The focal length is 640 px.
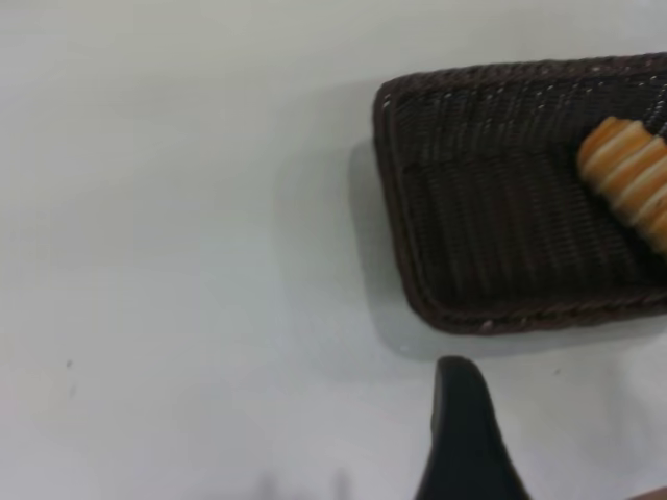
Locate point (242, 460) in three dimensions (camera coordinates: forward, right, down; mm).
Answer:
(464, -71, 147)

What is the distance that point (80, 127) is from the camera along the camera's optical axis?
0.545 m

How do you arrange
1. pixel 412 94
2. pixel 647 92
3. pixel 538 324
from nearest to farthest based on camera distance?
pixel 538 324 < pixel 412 94 < pixel 647 92

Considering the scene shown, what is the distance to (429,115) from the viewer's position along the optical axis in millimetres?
496

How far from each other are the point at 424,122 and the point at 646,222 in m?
0.193

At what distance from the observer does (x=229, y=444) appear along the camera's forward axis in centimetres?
46.7

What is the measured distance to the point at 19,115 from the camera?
1.784ft

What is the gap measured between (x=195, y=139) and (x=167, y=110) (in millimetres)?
37

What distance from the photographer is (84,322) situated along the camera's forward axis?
490 millimetres

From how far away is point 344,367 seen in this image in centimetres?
49.3

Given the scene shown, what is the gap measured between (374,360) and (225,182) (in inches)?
7.66

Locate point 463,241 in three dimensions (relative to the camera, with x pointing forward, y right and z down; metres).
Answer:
(0.523, 0.100, -0.014)

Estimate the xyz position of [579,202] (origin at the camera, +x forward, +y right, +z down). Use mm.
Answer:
(542, 202, -47)

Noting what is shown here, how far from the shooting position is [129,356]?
1.586 feet

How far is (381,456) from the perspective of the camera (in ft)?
1.548

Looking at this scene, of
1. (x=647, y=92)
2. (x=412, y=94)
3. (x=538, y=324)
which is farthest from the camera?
(x=647, y=92)

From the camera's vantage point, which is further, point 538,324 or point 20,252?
point 20,252

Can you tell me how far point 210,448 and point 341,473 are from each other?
0.318 ft

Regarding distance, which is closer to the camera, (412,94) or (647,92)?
(412,94)

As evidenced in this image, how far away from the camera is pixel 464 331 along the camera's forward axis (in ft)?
1.362

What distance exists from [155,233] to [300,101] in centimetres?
17.4

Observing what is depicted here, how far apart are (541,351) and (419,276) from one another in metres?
0.150

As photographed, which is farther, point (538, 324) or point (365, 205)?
point (365, 205)
